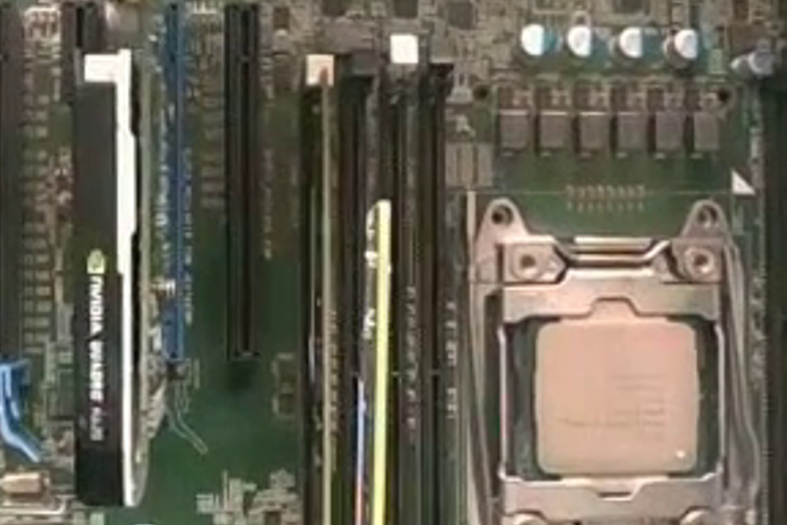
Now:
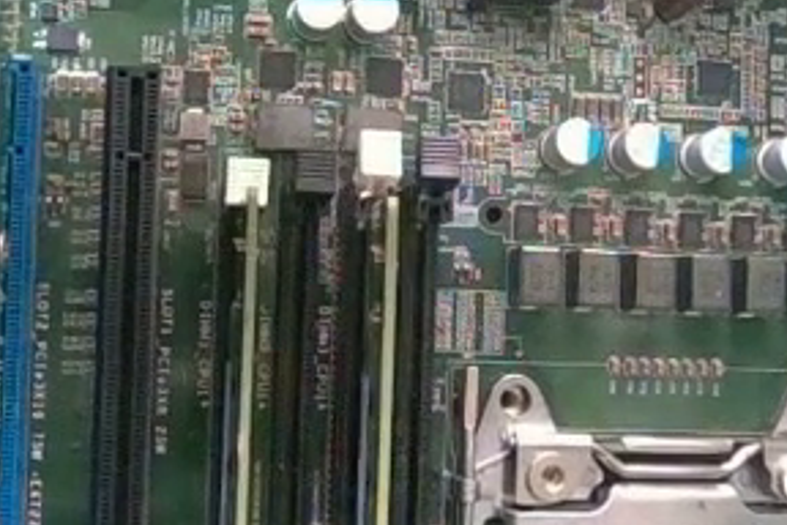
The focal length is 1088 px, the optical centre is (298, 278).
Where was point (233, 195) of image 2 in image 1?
[311, 79]
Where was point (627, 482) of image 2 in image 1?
[578, 267]
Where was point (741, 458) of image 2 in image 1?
[657, 249]
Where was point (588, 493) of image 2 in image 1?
[554, 275]
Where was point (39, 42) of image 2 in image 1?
out of view
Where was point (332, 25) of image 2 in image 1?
out of view
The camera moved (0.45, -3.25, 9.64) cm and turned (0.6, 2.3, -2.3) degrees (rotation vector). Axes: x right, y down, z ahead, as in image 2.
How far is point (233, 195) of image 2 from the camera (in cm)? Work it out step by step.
Same point in image 1: (311, 79)
Lens distortion: small
Corrected for the turn = (311, 79) rotated by (-0.6, -2.3, 2.3) degrees = (275, 91)
Parallax in y = 91 - 195 = -104 px
Pixels from centre = 91 - 278 = -187 px
Depth = (focal length * move down - pixels from centre * move ahead) / parallax = (1088 * (-3.25) - (-187) * 9.64) / (-104) = (-3536 - (-1802.68)) / (-104) = -1733.32 / (-104) = 16.7 cm
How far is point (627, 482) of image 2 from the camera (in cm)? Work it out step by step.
Same point in image 1: (578, 267)
Lens distortion: small
Corrected for the turn = (578, 267) rotated by (-0.6, -2.3, 2.3) degrees = (532, 289)
Parallax in y = 289 - 482 = -193 px
Pixels from centre = 289 - 278 = 11 px
Depth = (focal length * move down - pixels from centre * move ahead) / parallax = (1088 * (-3.25) - 11 * 9.64) / (-193) = (-3536 - 106.04) / (-193) = -3642.04 / (-193) = 18.9 cm
